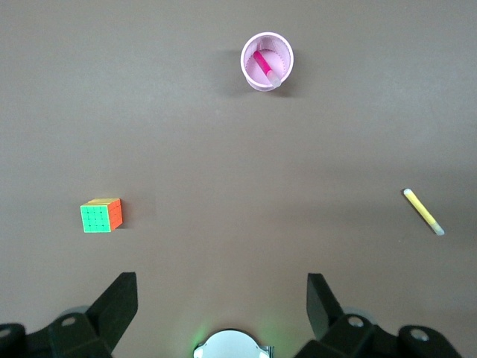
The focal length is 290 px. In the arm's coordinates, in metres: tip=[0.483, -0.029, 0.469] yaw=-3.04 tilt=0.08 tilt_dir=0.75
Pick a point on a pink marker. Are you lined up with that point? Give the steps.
Pink marker: pixel (276, 81)
Where the gripper would land: (249, 181)
Error right in the image ~ 0.051 m
Error up in the image ~ 0.185 m
Image right, in the arm's axes = (cos(yaw), sin(yaw)) = (cos(-3.04), sin(-3.04)) = (-0.995, -0.101)
Image up, in the arm's axes = (-sin(yaw), cos(yaw)) = (0.101, -0.995)
Move = error right * image right + error up * image up = 0.051 * (-0.995, -0.101) + 0.185 * (0.101, -0.995) = (-0.032, -0.189) m
Goal = tip + move = (0.483, -0.029) + (-0.032, -0.189) = (0.451, -0.218) m
Distance to move = sqrt((-0.032)**2 + (-0.189)**2) = 0.192 m
Lined up (within 0.02 m)? 0.192 >= 0.02, so no
